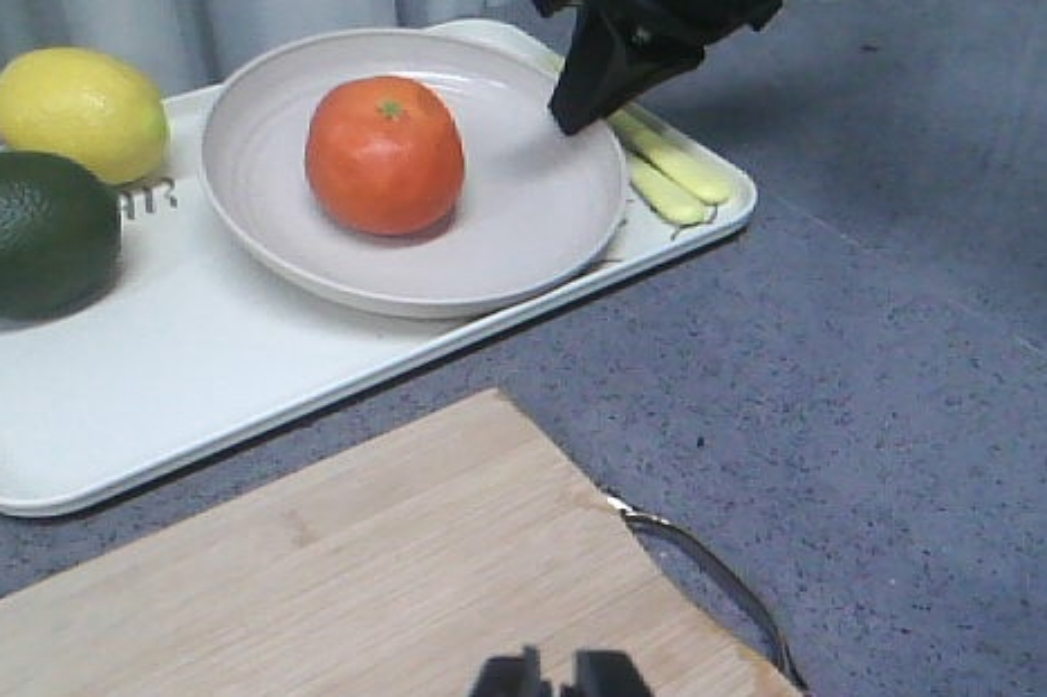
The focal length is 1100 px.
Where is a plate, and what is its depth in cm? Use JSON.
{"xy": [541, 200], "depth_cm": 55.6}
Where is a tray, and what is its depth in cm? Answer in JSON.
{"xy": [63, 413], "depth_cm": 44.2}
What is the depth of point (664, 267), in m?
0.52
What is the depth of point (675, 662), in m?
0.34
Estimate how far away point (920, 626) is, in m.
0.37
